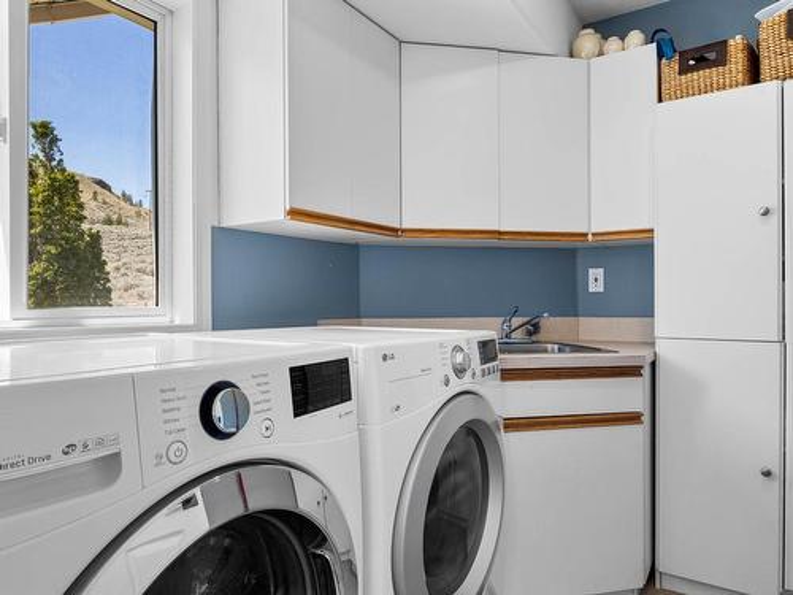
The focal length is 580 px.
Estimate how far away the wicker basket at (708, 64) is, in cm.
213.9
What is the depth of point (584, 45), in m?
2.525
